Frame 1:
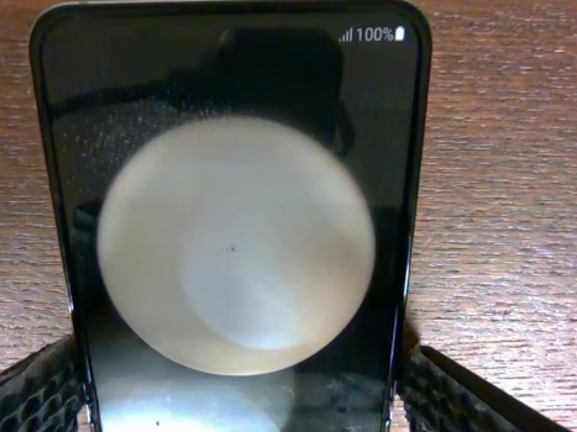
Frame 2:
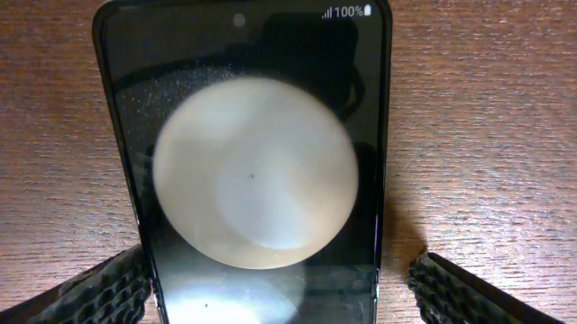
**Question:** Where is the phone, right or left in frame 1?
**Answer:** left

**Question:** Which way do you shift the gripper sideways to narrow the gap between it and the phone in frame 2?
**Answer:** left

